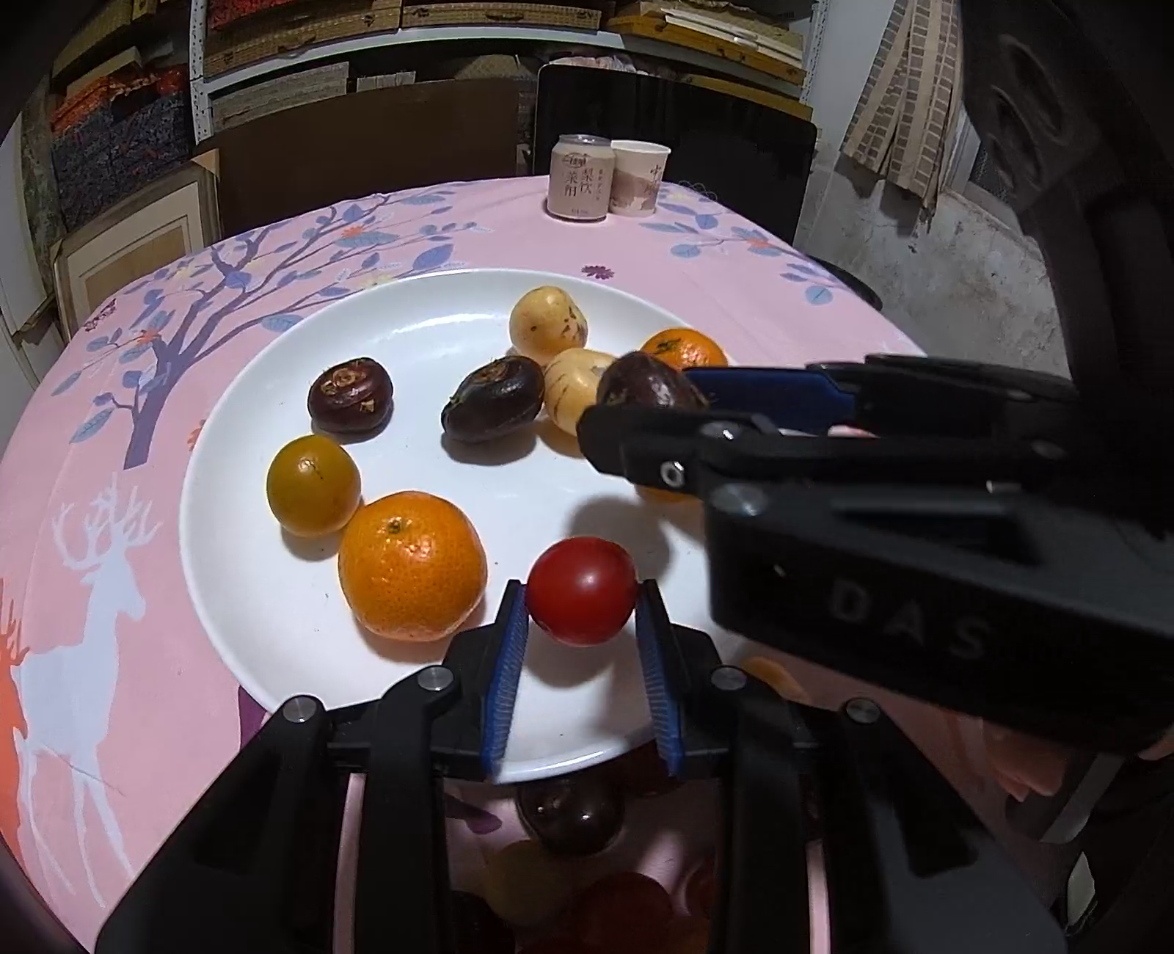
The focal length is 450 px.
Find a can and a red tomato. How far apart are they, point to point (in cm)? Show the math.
Can: at (580, 160), depth ≈ 35.9 cm
Red tomato: at (580, 588), depth ≈ 10.8 cm
Offset in the image plane ≈ 34.1 cm
Depth offset = 35.9 − 10.8 = 25.1 cm
Distance = √(offset in the image plane² + depth offset²) = √(34.1² + 25.1²) = 42.3 cm
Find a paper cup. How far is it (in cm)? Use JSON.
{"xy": [637, 160], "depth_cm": 38.2}
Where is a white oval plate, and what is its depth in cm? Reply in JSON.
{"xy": [266, 594], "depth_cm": 13.2}
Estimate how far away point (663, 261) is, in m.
0.36
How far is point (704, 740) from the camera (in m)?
0.07
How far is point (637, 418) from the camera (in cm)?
10.5
